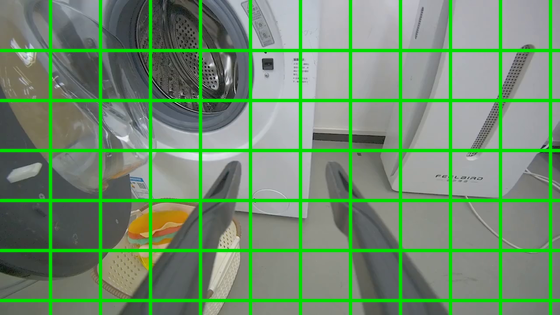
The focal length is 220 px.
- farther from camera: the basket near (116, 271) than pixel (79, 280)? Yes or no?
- No.
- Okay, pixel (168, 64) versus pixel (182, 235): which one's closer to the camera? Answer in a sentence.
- The closer one is pixel (182, 235).
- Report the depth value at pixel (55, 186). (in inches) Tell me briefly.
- 8.4 inches.
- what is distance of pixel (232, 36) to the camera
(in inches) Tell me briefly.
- 16.4 inches from the camera.
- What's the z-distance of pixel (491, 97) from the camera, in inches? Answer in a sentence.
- That's 20.3 inches.
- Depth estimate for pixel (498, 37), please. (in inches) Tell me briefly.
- About 17.3 inches from the camera.
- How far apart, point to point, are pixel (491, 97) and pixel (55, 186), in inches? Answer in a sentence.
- The distance is about 33.1 inches.
